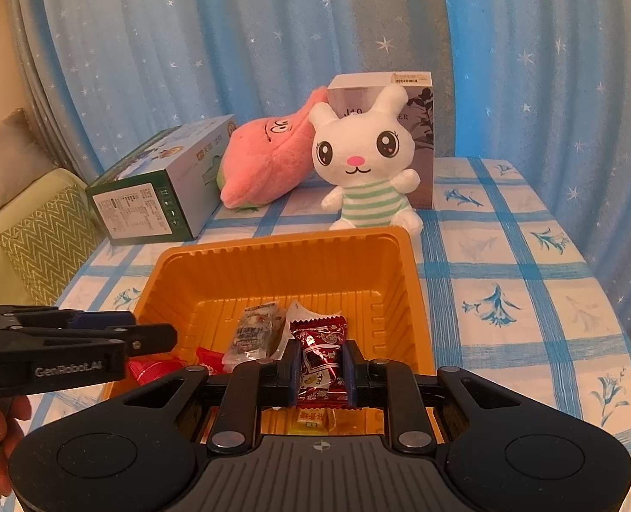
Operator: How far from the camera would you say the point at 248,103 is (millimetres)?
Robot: Approx. 696 millimetres
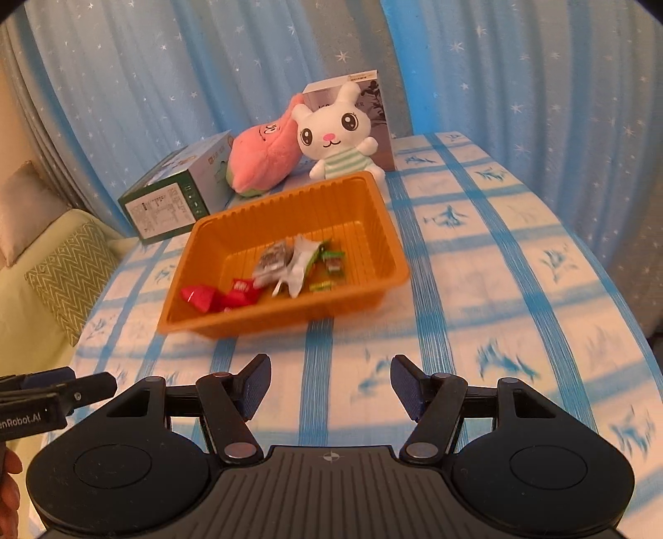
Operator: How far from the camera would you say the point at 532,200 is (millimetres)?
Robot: Approx. 383 millimetres
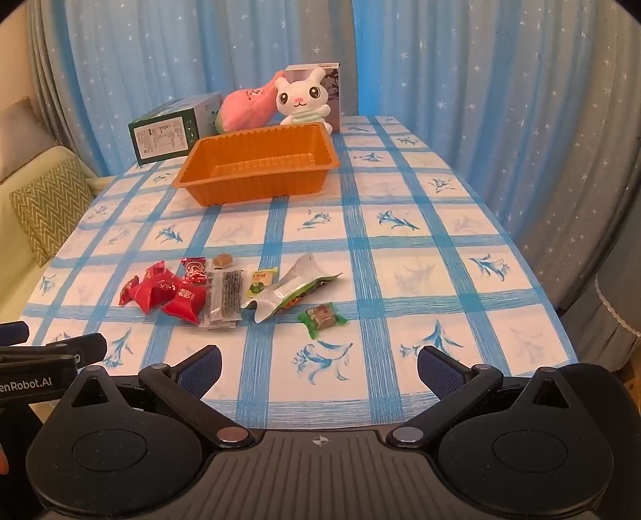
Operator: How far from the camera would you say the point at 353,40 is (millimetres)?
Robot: Approx. 685 millimetres
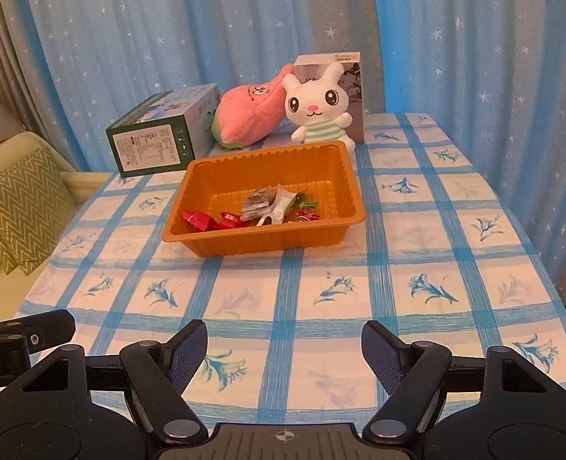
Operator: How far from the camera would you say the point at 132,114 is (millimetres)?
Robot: Approx. 752 millimetres
